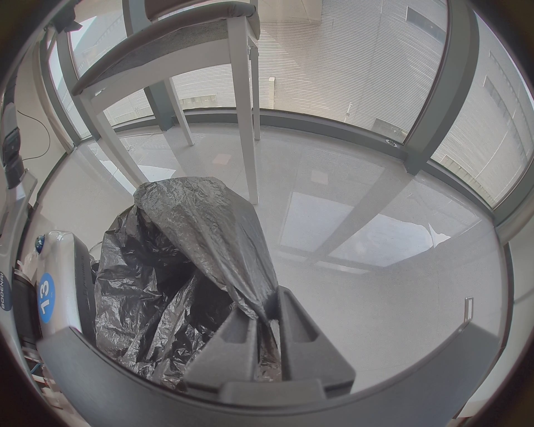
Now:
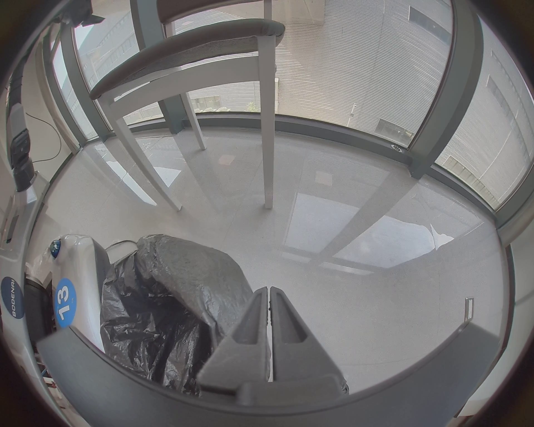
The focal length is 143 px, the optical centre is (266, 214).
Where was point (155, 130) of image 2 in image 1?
[145, 127]
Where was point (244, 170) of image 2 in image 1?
[237, 167]
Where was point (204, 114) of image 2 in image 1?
[195, 110]
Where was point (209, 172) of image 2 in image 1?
[201, 170]
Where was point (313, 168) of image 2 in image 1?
[308, 165]
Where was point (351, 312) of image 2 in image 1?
[348, 313]
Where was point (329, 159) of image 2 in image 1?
[323, 156]
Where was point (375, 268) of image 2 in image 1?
[371, 267]
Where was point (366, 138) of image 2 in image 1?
[362, 136]
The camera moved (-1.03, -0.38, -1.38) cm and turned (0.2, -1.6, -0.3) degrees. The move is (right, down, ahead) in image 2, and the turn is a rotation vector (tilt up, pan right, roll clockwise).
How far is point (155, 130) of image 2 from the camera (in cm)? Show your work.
Same point in image 1: (145, 127)
Lens distortion: too large to triangulate
Estimated depth ≈ 85.2 cm
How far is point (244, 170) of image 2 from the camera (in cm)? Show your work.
Same point in image 1: (237, 167)
Lens distortion: small
Without the rotation = (237, 167) rotated by (-0.2, 1.6, 0.3) degrees = (241, 168)
Shift in x = 241 − 244 = -3 px, too small to triangulate
Estimated depth ≈ 55.3 cm
